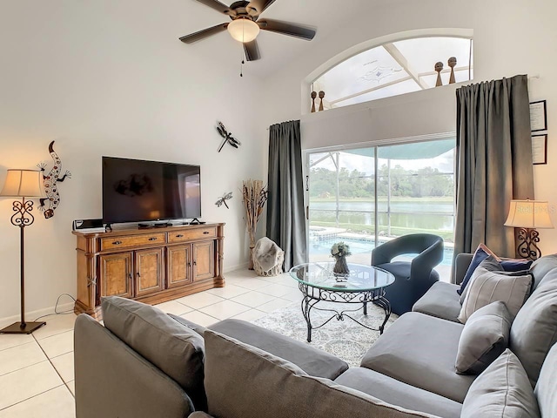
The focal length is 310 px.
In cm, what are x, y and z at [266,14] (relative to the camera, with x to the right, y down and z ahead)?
(-15, -254, 400)

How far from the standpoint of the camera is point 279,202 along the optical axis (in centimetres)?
529

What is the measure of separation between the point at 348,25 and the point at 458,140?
2384mm

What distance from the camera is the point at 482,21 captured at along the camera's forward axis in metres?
3.45

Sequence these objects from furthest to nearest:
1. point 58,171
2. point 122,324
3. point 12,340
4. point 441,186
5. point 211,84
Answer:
point 211,84 → point 441,186 → point 58,171 → point 12,340 → point 122,324

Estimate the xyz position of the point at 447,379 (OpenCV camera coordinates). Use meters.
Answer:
(0.77, 0.78, 1.39)

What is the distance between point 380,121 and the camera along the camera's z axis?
425cm

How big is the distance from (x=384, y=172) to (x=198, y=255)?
2.86m

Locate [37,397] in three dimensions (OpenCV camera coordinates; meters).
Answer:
(-1.56, 1.22, 1.98)

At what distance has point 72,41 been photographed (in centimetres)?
336

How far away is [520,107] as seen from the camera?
3111mm

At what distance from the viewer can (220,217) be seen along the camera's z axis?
5.04 metres

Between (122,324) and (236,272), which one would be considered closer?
(122,324)

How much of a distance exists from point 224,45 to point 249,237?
10.3 feet

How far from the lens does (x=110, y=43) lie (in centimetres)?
366

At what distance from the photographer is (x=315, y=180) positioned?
208 inches

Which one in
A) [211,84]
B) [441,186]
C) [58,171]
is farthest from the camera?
[211,84]

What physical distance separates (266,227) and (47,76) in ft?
11.9

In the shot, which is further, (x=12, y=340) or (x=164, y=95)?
(x=164, y=95)

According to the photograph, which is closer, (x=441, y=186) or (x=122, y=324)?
(x=122, y=324)

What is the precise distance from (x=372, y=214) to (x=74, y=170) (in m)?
3.87

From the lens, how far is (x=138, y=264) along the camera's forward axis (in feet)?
11.6

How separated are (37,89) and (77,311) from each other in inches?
93.6
